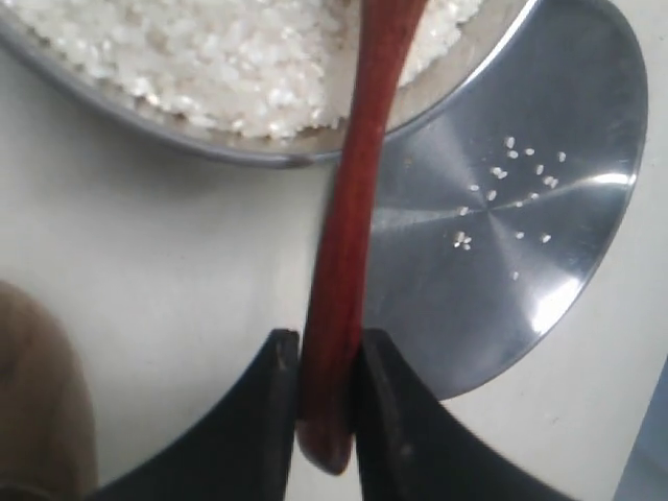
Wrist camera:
So how far away from us is the point at (569, 94) in this picture? In cm, please.
around 24.3 cm
Which one's nearer, the point at (652, 218) or the point at (119, 163)?
the point at (119, 163)
By what amount is the point at (626, 188) deeper than the point at (129, 34)? In cm, please.
around 20.0 cm
Where along the depth axis is the point at (117, 177), counting from the camera? In cm, please.
around 15.1 cm
Please report the distance between the lens and the point at (364, 67). In cm, please.
around 9.9 cm
